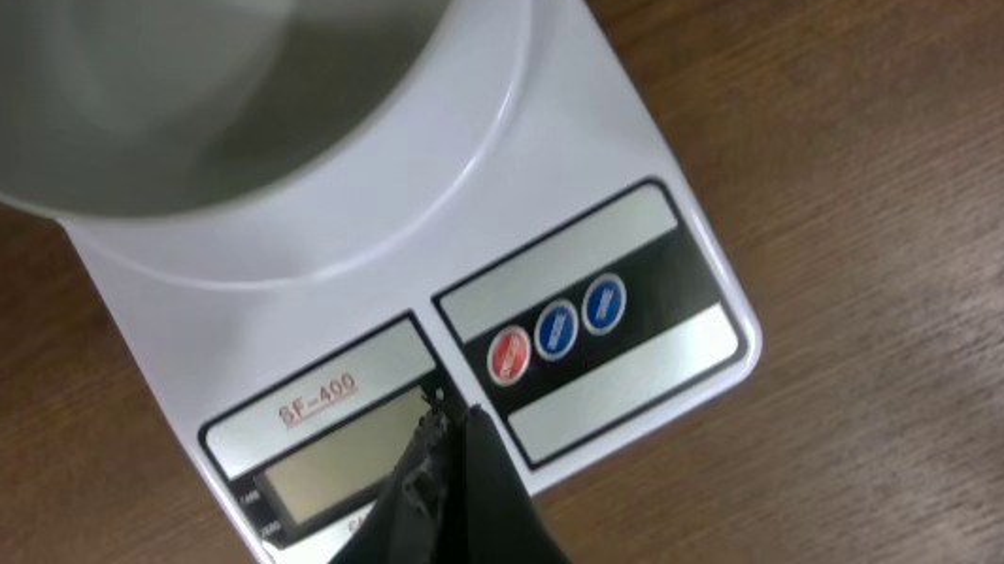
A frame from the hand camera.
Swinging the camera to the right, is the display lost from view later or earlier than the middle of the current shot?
Earlier.
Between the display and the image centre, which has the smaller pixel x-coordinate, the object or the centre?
The object.
